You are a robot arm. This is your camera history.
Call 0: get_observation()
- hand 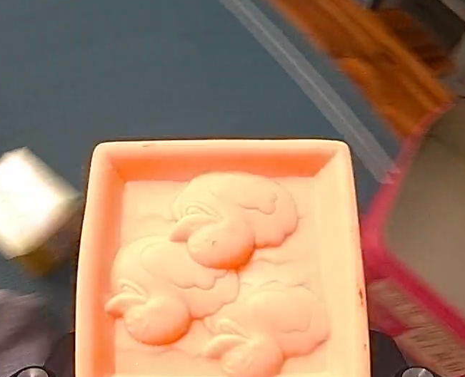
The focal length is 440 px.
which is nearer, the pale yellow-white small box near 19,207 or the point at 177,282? Weighing the pale yellow-white small box near 19,207 against the point at 177,282 for camera distance, the nearer is the point at 177,282.
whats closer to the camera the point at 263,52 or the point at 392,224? Of the point at 263,52 and the point at 392,224, nearest the camera position is the point at 392,224.
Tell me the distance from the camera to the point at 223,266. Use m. The distance between the lens and the point at 223,266 is 0.081 metres.
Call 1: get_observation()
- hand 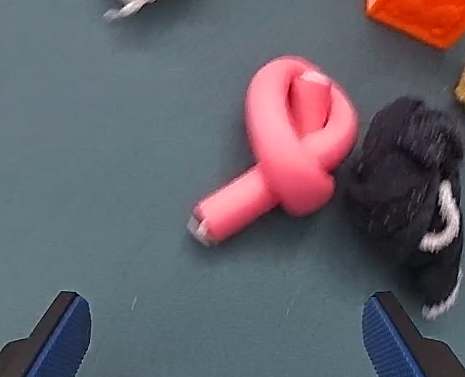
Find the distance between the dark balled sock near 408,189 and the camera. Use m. The dark balled sock near 408,189 has a depth from the camera of 0.139 metres.
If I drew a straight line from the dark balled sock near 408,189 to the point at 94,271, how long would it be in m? The distance separating the dark balled sock near 408,189 and the point at 94,271 is roughly 0.113 metres.
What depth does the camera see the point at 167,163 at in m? Along the camera's viewing axis, the point at 167,163 is 0.168 metres out.
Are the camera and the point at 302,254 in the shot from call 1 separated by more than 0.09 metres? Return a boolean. true
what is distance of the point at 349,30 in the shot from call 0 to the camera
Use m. The point at 349,30 in the shot from call 0 lies at roughly 0.402 metres from the camera.
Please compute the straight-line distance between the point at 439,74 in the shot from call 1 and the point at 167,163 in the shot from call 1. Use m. The vector from the point at 439,74 in the shot from call 1 to the point at 167,163 in the shot from call 1 has a length of 0.156 metres.
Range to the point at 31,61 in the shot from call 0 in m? The camera sees the point at 31,61 in the shot from call 0 at a depth of 0.320 metres.
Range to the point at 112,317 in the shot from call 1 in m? The distance from the camera to the point at 112,317 in the shot from call 1 is 0.146 metres.
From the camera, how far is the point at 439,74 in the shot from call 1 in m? From where the picture was taken, the point at 439,74 in the shot from call 1 is about 0.216 metres away.
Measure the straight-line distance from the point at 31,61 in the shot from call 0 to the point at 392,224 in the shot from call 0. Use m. Going straight from the point at 31,61 in the shot from call 0 to the point at 392,224 in the shot from call 0 covers 0.305 metres.
